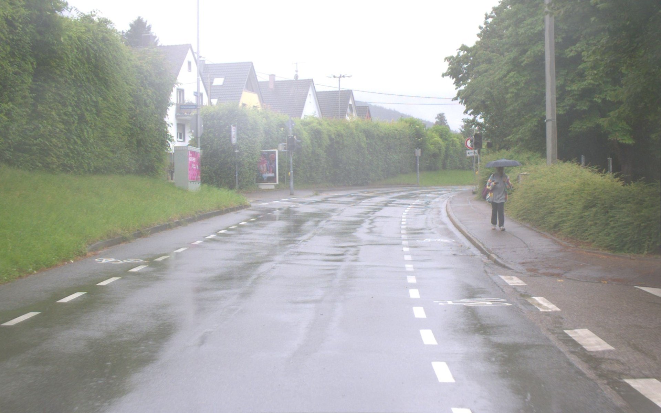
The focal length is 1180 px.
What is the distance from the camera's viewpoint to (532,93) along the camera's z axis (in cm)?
5182

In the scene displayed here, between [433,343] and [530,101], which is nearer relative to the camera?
[433,343]

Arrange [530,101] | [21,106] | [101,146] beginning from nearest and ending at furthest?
1. [21,106]
2. [101,146]
3. [530,101]

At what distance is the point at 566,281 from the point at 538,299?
109 inches

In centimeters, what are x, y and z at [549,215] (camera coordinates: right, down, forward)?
(499, 30, 2662)

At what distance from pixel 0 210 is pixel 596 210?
11109 mm

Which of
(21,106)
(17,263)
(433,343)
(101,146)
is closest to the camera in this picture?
(433,343)

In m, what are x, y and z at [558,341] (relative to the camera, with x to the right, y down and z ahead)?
(2.15, 1.29, 11.03)

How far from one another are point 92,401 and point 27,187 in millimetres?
18359

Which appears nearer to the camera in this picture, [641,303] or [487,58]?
[641,303]

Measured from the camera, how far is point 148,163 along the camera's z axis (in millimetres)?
41252

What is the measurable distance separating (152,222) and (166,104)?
1759cm

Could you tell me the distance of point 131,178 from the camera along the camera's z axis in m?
36.9

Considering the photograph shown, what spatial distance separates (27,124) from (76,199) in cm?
244

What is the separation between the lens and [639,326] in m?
12.1

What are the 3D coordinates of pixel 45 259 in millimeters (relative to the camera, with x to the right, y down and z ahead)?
(-4291, 864, 17907)

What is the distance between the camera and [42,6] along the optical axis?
93.5 feet

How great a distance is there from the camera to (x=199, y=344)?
10.5m

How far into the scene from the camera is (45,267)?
17675 millimetres

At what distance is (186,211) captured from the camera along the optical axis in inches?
1225

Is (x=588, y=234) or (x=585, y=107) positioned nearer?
(x=588, y=234)

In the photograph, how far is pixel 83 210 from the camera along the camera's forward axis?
25.8m

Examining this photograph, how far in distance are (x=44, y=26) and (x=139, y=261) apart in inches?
424
